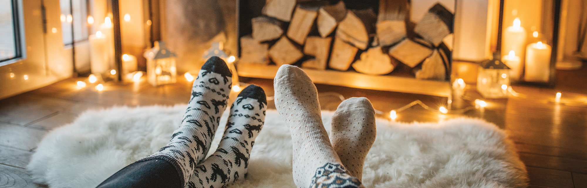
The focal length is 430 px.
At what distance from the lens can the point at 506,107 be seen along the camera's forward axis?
67.5 inches

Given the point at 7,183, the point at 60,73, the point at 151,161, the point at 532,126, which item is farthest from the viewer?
the point at 60,73

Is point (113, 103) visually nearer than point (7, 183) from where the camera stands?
No

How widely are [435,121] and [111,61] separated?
1.54 metres

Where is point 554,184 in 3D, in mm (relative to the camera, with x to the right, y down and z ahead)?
(646, 225, 1074)

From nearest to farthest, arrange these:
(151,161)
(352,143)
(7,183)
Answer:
(151,161) < (352,143) < (7,183)

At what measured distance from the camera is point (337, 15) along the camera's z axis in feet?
5.79

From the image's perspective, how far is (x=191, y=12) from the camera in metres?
2.05

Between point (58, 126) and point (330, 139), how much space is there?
3.15 ft

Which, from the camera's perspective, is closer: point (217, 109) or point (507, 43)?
point (217, 109)

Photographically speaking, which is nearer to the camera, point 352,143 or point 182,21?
point 352,143

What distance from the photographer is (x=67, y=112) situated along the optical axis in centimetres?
156

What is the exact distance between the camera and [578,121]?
5.15 feet

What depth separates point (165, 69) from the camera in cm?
198

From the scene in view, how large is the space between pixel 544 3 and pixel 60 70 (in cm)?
225

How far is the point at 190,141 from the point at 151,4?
4.95 ft

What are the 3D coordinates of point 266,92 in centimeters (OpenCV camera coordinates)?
(-11, -1, 186)

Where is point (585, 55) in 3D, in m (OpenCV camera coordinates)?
(1.63, -0.22, 2.42)

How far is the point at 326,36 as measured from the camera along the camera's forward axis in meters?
1.80

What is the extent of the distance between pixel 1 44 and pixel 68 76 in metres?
0.39

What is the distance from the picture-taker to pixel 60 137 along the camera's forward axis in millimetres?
1190

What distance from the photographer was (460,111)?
65.6 inches

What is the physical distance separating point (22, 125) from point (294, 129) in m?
1.03
